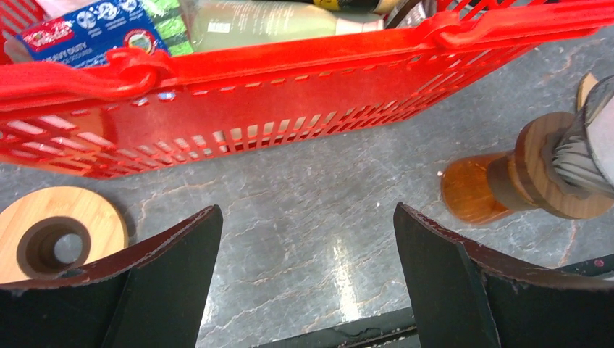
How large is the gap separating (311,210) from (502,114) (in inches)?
12.54

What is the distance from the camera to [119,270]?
75mm

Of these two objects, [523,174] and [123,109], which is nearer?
[123,109]

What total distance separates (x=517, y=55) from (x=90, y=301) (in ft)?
0.977

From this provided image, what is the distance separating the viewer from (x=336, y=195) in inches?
14.95

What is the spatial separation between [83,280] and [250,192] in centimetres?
29.9

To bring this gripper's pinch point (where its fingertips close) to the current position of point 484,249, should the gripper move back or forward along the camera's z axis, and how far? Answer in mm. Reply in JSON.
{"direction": "back", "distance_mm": 58}

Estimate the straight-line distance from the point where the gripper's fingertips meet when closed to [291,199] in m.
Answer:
0.221

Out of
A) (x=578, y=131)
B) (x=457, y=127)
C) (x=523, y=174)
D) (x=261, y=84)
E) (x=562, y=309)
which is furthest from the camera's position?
(x=457, y=127)

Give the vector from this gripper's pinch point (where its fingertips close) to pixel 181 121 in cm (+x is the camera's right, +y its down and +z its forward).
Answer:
(-9.0, -5.6, 6.9)

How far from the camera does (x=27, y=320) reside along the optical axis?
50 mm

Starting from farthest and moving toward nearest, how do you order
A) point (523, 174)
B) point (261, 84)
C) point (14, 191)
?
point (14, 191)
point (523, 174)
point (261, 84)

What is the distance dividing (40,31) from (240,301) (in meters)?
0.290

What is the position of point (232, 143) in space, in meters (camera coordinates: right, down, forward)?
(-0.078, -0.031, 0.310)

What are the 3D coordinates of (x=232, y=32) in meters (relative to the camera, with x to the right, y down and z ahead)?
(-0.073, -0.132, 0.288)

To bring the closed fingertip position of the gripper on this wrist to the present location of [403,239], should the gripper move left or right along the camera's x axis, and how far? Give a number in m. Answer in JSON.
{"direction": "right", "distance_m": 0.041}

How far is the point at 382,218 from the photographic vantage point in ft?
1.259

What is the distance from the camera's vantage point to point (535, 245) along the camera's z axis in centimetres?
41.3

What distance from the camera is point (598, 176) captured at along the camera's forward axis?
0.222 metres

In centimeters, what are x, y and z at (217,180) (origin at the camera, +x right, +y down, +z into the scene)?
(-10.8, 0.6, 35.9)

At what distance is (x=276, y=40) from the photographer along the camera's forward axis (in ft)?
0.937

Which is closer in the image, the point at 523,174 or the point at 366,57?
the point at 366,57

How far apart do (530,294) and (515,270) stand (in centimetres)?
1.7

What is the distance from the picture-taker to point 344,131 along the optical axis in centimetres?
38.4

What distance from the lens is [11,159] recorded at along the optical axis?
0.204 metres

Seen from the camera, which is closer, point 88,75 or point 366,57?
point 88,75

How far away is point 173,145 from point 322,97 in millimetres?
134
